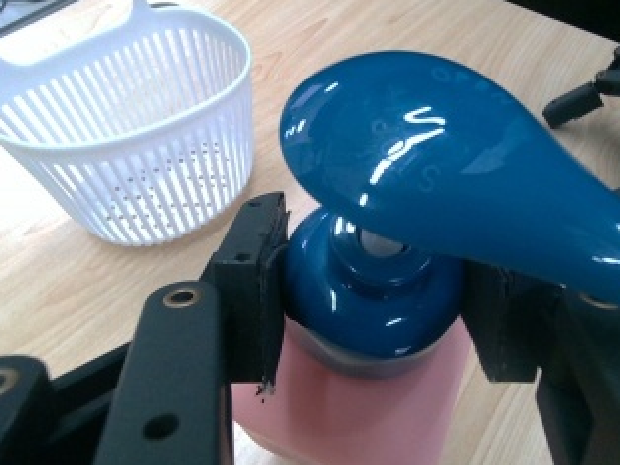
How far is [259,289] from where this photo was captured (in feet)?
0.260

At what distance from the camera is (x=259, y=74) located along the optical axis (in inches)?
15.13

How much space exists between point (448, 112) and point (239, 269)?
0.045 m

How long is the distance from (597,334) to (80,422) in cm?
7.7

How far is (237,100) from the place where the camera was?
0.236 m

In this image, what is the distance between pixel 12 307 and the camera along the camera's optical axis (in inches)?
10.43

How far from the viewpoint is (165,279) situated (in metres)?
0.272

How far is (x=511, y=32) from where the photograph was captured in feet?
1.370

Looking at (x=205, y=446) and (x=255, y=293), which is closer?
(x=205, y=446)

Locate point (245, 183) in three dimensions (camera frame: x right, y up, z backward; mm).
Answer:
(-44, 34, -301)

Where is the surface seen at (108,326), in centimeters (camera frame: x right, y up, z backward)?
(-11.6, -5.5, -25.7)

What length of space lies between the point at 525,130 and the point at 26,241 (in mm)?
317

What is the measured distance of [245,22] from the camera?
428mm

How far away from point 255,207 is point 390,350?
0.151ft

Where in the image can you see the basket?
(118, 136)

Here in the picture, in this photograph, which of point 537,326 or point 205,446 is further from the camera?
point 537,326

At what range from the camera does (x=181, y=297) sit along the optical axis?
3.03 inches

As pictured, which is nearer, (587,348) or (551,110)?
(587,348)
